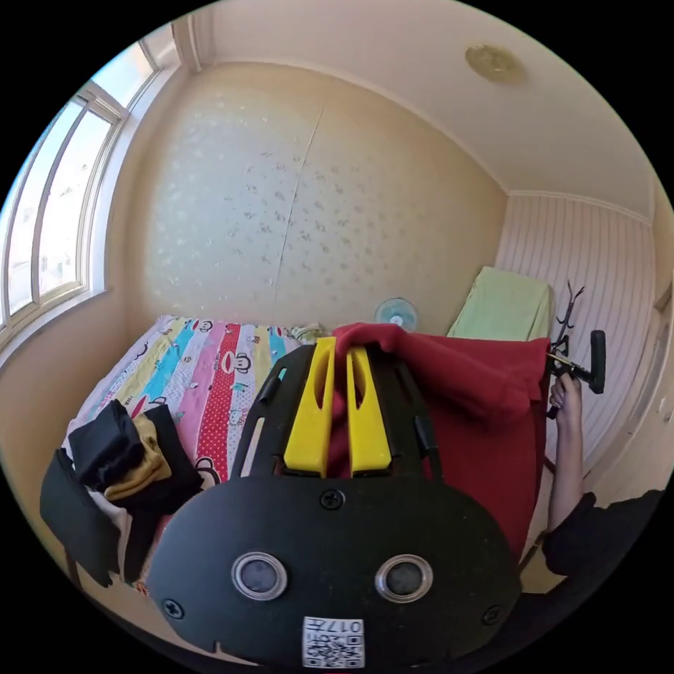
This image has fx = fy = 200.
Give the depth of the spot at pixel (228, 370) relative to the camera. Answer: 1.09 m
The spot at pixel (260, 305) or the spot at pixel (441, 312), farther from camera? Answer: the spot at pixel (441, 312)
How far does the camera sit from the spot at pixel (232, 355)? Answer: 1.24 m
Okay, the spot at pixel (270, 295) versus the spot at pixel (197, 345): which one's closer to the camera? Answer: the spot at pixel (197, 345)
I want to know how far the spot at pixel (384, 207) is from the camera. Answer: 1.66 m
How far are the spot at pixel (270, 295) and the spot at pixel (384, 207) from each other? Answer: 1.35 m
